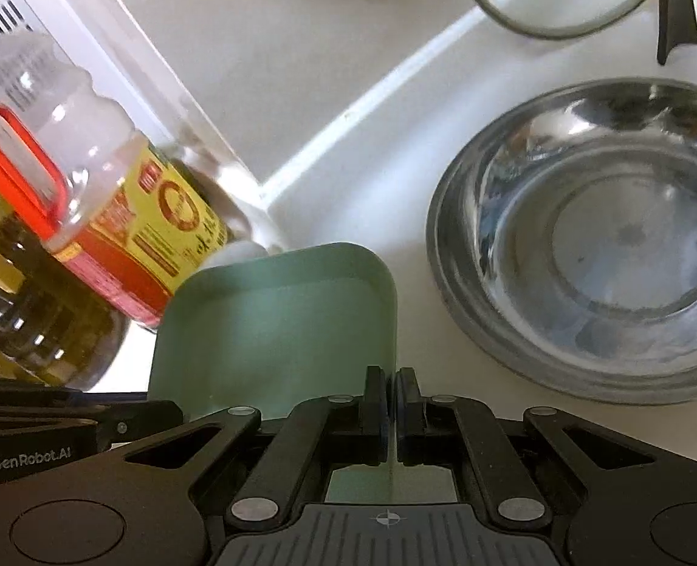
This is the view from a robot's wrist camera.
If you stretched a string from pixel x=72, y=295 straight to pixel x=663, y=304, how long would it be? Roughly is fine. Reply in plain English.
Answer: It comes to 43 cm.
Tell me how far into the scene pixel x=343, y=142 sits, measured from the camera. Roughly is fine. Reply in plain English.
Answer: Depth: 30 cm.
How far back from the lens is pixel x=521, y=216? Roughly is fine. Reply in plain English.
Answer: It's roughly 24 cm from the lens.
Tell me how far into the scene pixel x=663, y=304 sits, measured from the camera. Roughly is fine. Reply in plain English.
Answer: Looks like 18 cm.
